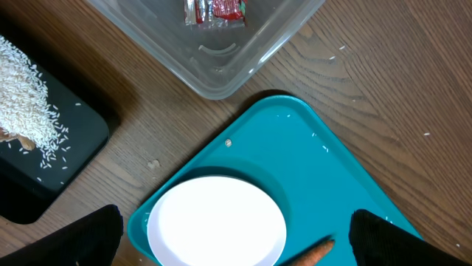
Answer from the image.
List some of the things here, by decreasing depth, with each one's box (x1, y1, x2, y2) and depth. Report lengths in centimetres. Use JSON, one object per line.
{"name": "white round bowl", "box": [148, 176, 286, 266], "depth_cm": 33.0}
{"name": "black tray", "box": [0, 14, 118, 224], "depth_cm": 31.1}
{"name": "teal plastic tray", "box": [128, 95, 420, 266], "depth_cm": 30.4}
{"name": "white rice pile", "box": [0, 35, 60, 158], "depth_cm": 27.6}
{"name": "clear plastic container", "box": [89, 0, 324, 100], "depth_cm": 26.9}
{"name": "red candy packet", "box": [184, 0, 247, 28], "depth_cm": 21.2}

